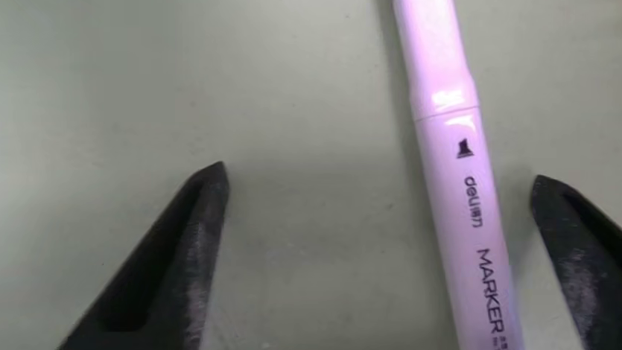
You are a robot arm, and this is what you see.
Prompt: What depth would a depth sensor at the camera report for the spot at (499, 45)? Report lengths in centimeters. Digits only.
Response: 12.6

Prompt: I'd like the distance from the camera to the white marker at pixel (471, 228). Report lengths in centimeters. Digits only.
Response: 11.1

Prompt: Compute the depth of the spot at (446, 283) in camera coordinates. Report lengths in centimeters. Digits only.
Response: 11.9

